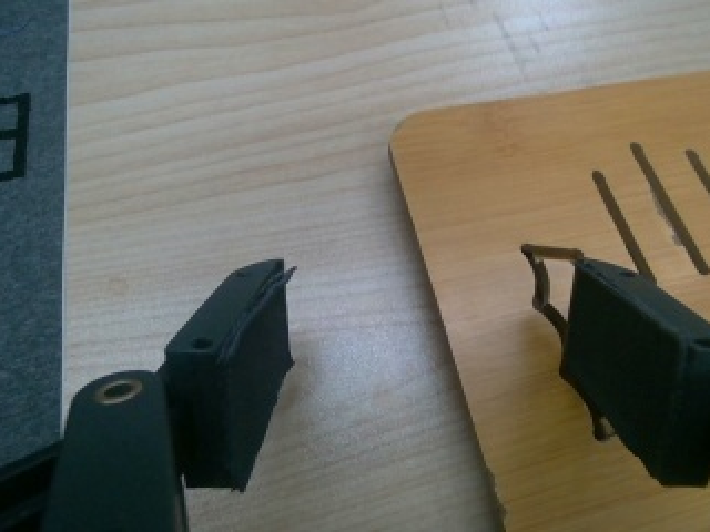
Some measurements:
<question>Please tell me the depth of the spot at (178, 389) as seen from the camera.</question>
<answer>2.6 inches</answer>
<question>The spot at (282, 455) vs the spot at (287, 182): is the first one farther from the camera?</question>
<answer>No</answer>
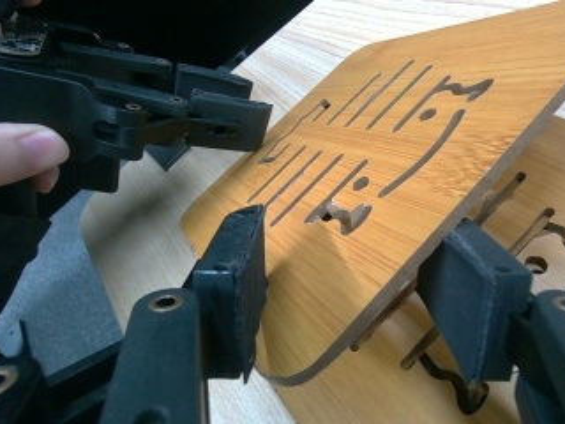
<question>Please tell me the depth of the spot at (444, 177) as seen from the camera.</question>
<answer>3.4 inches</answer>
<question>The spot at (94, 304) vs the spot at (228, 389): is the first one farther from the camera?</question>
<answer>Yes</answer>
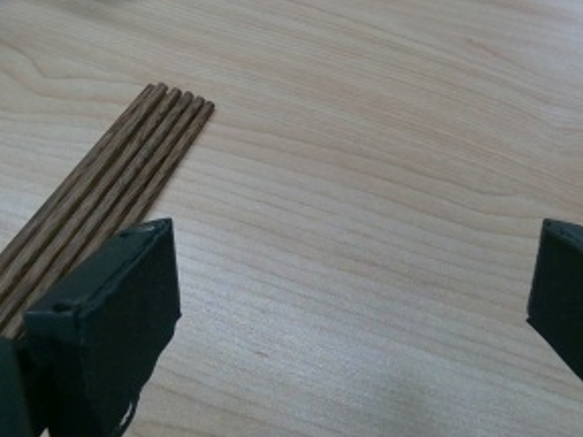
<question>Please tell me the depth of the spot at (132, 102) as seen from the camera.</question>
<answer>8.0 inches</answer>
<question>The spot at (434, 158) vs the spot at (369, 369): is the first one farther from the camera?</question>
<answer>Yes</answer>
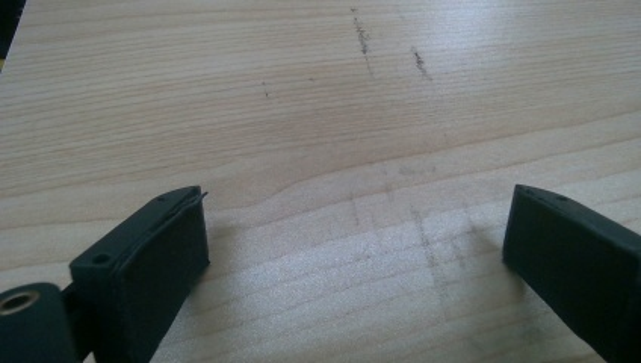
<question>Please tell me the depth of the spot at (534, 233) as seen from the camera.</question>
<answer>3.1 inches</answer>
